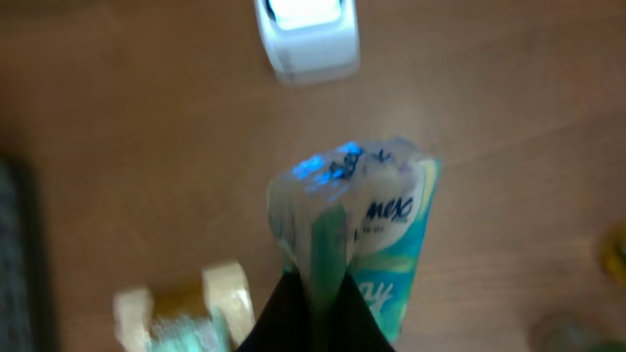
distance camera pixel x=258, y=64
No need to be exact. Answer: I'd say 361 mm.
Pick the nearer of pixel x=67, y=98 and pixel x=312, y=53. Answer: The nearer one is pixel x=312, y=53.
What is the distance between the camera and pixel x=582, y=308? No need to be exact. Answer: 312 mm or so.
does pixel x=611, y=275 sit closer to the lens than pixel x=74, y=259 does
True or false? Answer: true
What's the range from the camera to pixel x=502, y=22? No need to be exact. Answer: About 330 mm.
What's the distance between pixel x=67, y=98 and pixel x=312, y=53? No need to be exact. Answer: Around 316 mm, point to point.
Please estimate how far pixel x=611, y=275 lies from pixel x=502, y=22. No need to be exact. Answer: roughly 276 mm
